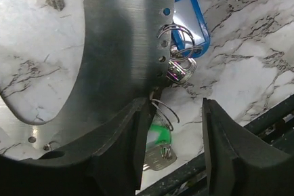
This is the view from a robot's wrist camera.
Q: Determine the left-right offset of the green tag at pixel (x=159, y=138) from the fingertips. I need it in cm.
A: Probably 1.2 cm left.
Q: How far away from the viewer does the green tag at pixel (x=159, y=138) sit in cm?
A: About 18.3 cm.
